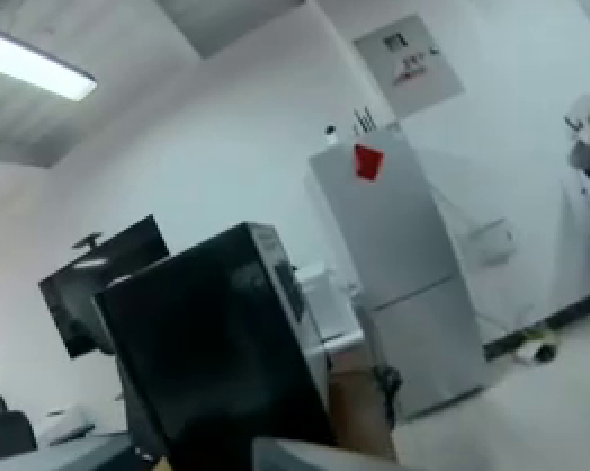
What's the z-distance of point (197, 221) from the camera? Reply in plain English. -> Estimated at 2.39 meters.
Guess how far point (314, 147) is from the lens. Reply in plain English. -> That's 2.31 meters.
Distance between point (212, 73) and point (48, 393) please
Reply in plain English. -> Close to 3.33 meters.
